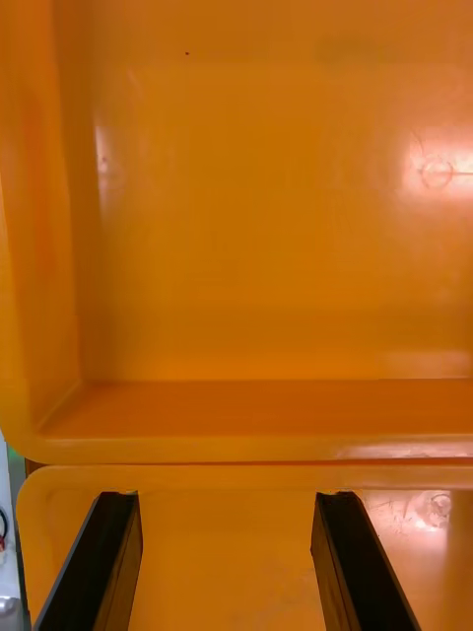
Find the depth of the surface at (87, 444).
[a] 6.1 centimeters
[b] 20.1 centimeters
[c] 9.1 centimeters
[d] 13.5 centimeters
b
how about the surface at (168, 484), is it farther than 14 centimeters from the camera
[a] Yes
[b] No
a
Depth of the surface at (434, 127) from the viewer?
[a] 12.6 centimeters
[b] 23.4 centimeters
b
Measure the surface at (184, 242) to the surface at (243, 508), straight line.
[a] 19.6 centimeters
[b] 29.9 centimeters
a
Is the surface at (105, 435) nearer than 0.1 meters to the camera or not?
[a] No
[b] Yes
a
